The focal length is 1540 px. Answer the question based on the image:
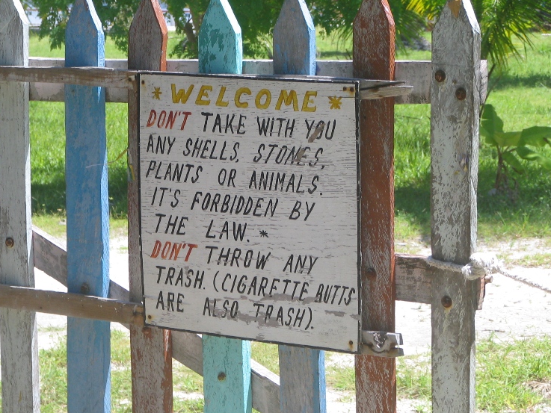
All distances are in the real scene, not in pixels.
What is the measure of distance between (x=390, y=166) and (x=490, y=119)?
36.3 feet

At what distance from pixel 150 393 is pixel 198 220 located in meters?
0.79

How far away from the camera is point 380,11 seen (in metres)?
4.11

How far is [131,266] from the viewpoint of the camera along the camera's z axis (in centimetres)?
498

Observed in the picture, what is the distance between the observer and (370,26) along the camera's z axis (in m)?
4.14

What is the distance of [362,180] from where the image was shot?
169 inches

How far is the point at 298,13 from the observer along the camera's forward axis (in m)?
4.29

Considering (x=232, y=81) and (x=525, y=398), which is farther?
(x=525, y=398)

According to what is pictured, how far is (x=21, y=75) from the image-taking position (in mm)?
4935

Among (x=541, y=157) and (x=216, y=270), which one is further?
(x=541, y=157)

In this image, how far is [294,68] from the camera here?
435 centimetres

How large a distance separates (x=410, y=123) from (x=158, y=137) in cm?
1981

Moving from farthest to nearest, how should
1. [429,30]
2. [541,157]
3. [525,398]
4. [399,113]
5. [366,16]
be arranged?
[429,30] → [399,113] → [541,157] → [525,398] → [366,16]

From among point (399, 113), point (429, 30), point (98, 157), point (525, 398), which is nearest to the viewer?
point (98, 157)

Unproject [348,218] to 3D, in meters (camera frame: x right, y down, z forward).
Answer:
(0.20, 0.03, 4.19)

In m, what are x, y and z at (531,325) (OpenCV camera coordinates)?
(1.53, 0.71, 9.17)

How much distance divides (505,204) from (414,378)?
7.14m

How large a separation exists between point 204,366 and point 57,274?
2.61ft

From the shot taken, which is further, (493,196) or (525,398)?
(493,196)

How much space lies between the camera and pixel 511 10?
15.8m

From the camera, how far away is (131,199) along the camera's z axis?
4852mm

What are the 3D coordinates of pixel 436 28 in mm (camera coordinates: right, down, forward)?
(419, -464, 4019)

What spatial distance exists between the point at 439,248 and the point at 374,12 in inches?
26.3
